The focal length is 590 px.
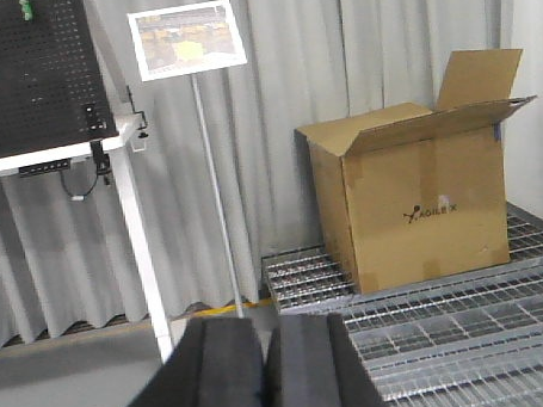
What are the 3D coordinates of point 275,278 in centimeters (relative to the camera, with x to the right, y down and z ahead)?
(1.4, 27.5, 215.6)

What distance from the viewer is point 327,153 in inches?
73.74

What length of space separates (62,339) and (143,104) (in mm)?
977

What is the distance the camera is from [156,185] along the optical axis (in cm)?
225.3

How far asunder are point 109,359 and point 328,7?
153.6 centimetres

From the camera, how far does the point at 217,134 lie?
2187mm

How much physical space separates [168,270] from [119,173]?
0.672 metres

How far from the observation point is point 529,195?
2.450m

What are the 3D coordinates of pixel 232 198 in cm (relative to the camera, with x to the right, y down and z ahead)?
(-15.0, -1.8, 225.3)

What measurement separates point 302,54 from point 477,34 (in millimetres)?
654

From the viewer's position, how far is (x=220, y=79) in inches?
85.14

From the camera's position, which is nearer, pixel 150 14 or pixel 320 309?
pixel 150 14

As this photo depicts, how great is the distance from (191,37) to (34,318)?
132.9cm

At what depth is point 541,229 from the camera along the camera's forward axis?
2094mm

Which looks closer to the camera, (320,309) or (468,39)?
(320,309)

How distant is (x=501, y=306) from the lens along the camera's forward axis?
1.776 m

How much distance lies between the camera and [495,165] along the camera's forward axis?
180.1cm

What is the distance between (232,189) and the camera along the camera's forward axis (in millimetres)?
2245

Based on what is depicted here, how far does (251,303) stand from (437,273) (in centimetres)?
81.1

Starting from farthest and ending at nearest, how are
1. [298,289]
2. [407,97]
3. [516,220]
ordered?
[407,97] → [516,220] → [298,289]

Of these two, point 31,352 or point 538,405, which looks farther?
point 31,352

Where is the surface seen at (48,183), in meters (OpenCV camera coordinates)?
(-0.827, -0.075, 2.191)

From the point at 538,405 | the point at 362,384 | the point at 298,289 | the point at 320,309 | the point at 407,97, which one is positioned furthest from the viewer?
the point at 407,97
